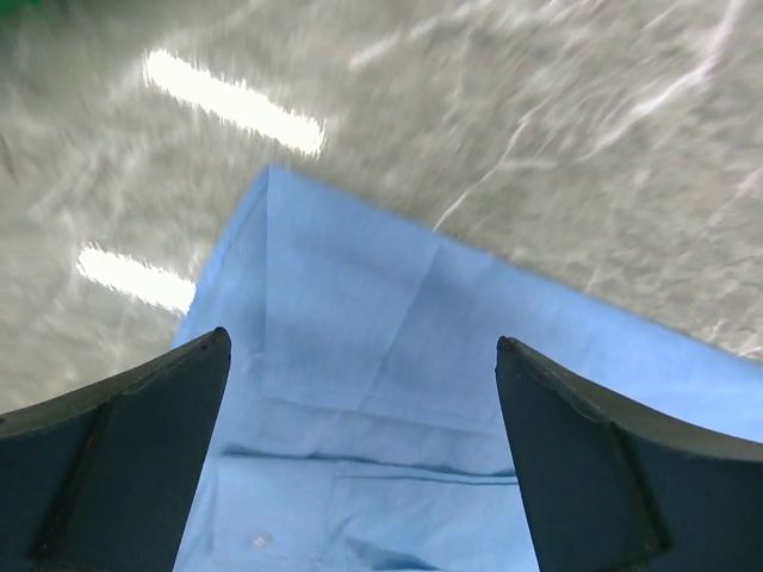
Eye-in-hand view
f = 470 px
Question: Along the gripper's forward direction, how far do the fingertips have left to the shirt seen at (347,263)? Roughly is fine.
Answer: 7cm more.

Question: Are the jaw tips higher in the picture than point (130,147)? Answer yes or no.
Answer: No.

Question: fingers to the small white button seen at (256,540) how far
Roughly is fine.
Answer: The small white button seen at (256,540) is 16cm away.

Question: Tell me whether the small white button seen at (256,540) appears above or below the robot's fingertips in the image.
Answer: The small white button seen at (256,540) appears below the robot's fingertips in the image.

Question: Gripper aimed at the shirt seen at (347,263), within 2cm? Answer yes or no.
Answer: no

